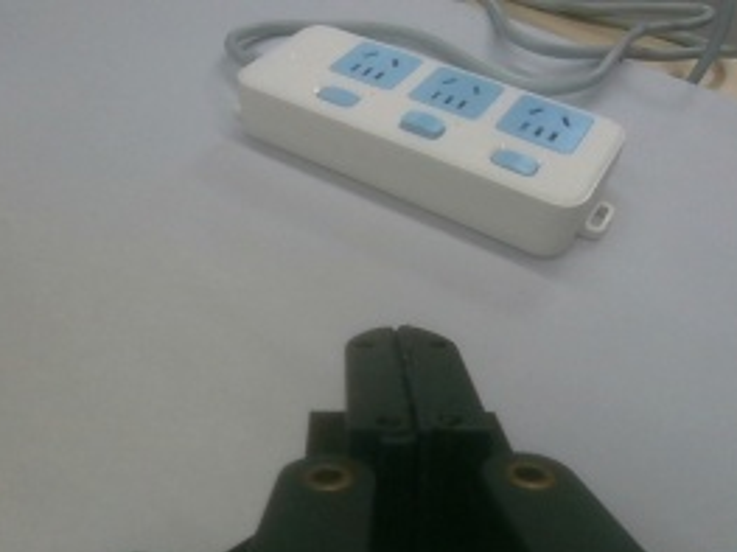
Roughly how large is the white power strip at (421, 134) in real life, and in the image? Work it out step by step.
True size ≈ 16.4 cm
Opposite edges: (242, 73), (597, 195)
Size in pixels = √((597 - 242)² + (195 - 73)²) = 375 px
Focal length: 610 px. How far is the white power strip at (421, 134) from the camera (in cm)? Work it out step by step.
Distance from the camera = focal length · true size / size in pixels = 610 · 16.4 / 375 = 26.7 cm
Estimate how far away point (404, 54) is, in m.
0.293
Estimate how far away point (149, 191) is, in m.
0.269
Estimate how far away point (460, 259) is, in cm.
24.9
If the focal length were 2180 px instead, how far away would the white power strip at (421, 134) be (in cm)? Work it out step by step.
Distance from the camera = focal length · true size / size in pixels = 2180 · 16.4 / 375 = 95.3 cm
